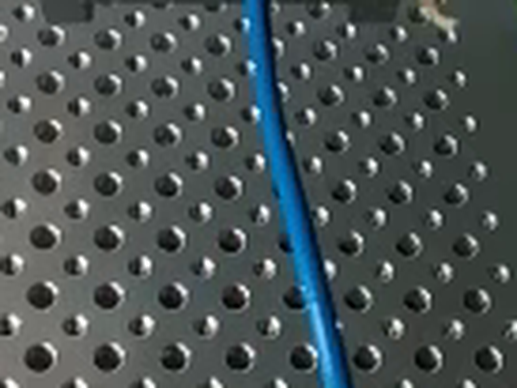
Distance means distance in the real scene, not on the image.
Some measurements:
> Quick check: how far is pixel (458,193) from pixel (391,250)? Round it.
4 cm
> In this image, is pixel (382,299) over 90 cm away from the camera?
No
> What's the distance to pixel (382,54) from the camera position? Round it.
43 cm
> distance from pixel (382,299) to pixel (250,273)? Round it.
4 cm
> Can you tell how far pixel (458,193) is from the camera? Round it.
40 cm
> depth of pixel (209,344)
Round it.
35 cm
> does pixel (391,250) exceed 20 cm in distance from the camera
Yes
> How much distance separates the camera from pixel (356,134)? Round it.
40 cm
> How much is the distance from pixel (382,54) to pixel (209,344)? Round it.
14 cm
